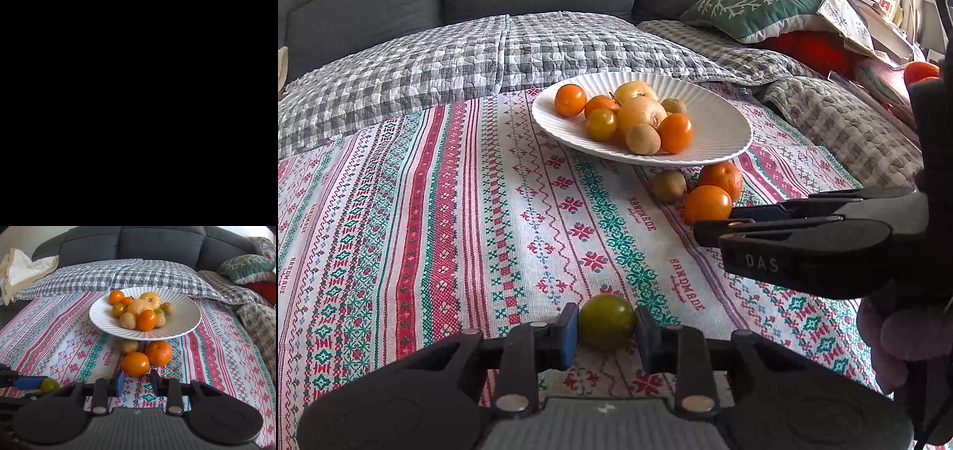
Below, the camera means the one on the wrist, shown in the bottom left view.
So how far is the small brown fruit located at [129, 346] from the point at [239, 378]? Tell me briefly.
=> Best guess: 18.4 centimeters.
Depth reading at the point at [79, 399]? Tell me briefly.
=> I'd estimate 6.9 centimeters.
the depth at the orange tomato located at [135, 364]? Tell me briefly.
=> 15.8 centimeters from the camera.
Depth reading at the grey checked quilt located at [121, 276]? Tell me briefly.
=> Looks like 38.8 centimeters.
